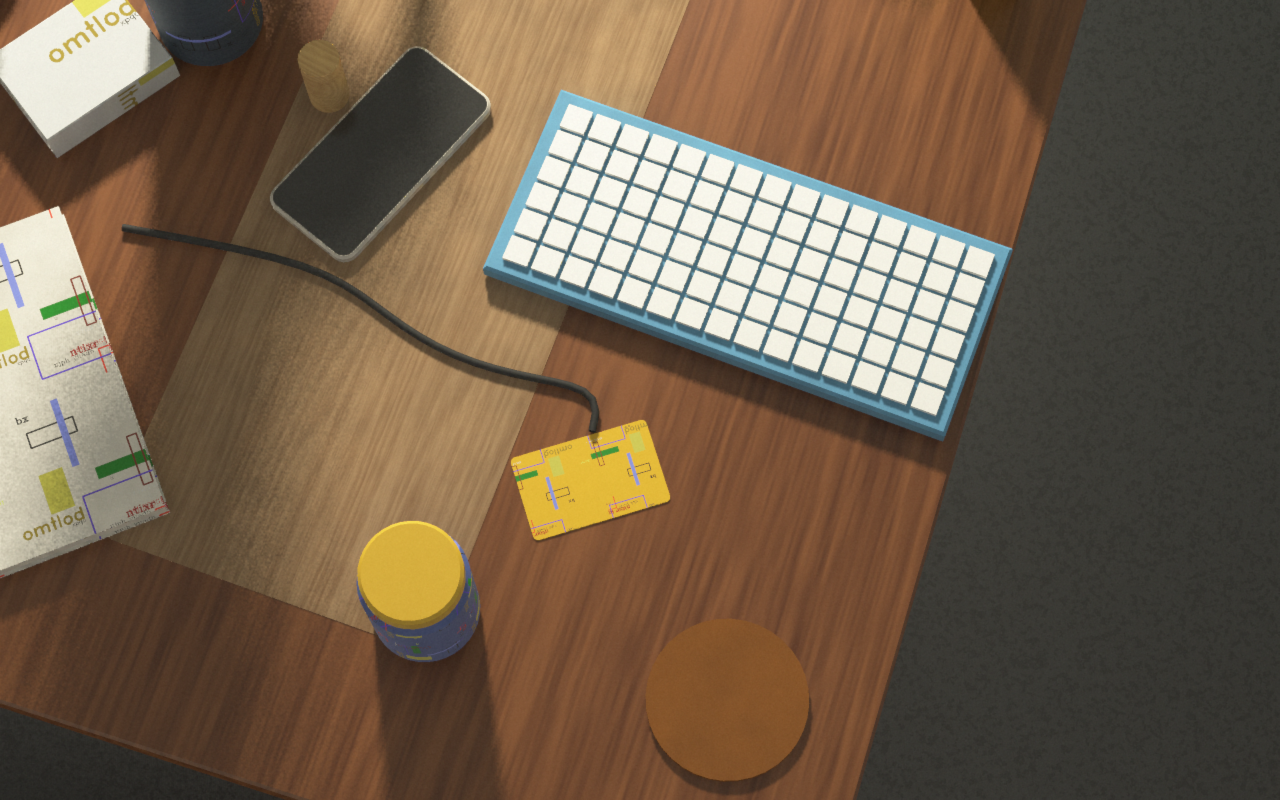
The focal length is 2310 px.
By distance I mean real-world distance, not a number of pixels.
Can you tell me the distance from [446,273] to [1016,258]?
103.8cm

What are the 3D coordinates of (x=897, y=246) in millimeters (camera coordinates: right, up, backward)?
(159, 95, -1427)

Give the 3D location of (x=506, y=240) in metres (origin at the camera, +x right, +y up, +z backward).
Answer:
(-0.083, 0.099, -1.431)

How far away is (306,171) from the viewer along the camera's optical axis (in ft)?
4.77

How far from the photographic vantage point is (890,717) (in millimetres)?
2203

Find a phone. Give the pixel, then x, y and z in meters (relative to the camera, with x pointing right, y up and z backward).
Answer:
[380, 154], at (-0.163, 0.154, -1.456)

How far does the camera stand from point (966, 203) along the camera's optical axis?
1.45 meters

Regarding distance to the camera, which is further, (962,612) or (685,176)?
(962,612)

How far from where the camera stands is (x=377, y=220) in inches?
56.78

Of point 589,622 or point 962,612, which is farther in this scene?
point 962,612

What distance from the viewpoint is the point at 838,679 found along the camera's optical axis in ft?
4.46

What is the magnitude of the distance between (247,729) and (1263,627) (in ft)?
3.96

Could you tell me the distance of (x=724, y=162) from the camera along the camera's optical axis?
1443 mm

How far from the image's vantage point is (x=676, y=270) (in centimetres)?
142.2

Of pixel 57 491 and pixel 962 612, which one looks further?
pixel 962 612

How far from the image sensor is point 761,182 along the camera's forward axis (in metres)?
1.44

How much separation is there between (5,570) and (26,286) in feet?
0.58

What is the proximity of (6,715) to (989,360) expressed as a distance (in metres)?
1.02
